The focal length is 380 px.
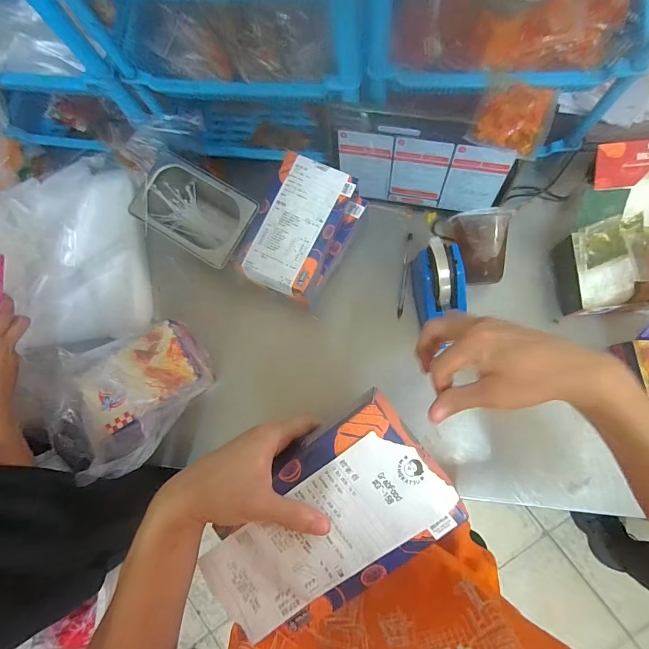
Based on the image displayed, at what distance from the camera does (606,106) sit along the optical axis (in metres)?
0.489

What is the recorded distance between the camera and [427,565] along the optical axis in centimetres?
37.1

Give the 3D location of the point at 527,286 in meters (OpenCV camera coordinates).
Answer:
(0.319, -0.055, 0.602)

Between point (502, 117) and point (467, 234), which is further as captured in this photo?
point (467, 234)

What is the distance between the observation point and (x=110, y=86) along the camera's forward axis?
1.700 ft

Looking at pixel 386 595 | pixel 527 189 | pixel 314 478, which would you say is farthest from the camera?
pixel 527 189

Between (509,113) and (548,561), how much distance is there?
1.389 metres

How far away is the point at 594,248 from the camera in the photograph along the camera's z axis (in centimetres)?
51.7

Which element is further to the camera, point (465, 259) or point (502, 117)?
point (465, 259)

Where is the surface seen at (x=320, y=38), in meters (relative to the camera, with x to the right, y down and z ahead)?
(-0.005, -0.342, 0.489)

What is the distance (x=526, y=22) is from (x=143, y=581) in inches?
25.93

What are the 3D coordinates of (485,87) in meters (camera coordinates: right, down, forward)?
(0.185, -0.269, 0.463)

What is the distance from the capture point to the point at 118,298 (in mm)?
633

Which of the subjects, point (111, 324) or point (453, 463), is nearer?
point (453, 463)

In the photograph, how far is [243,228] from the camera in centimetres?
55.8

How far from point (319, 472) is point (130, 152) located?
0.571 meters

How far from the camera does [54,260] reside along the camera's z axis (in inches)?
25.42

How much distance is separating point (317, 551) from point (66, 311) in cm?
59.1

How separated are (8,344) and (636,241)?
2.681 feet

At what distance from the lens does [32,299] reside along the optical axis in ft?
2.099

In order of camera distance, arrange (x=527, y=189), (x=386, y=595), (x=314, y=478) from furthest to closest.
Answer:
1. (x=527, y=189)
2. (x=386, y=595)
3. (x=314, y=478)

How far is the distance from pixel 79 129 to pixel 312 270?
541 millimetres

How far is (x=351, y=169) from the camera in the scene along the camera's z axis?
1.893ft
